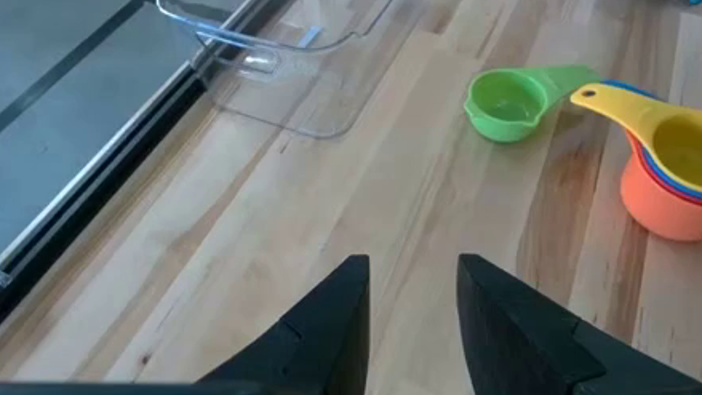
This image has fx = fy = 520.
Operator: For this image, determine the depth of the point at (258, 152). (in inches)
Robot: Roughly 18 inches.
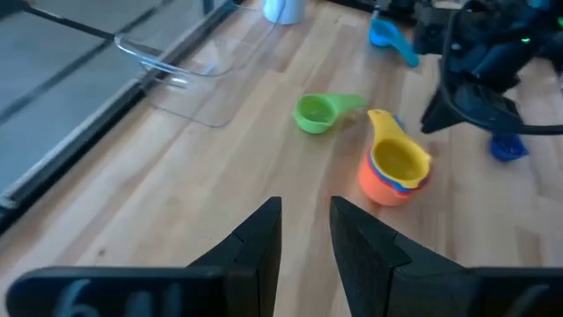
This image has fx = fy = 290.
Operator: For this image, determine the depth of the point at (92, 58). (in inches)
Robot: Roughly 75 inches.
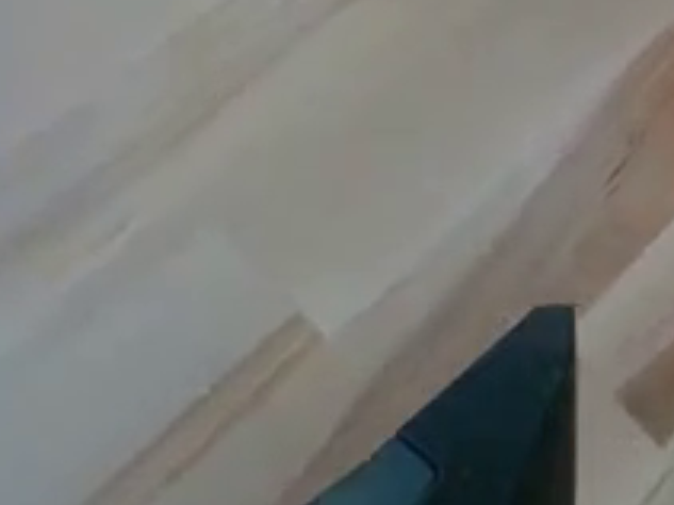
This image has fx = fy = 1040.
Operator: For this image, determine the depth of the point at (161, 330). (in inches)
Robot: Roughly 11 inches.
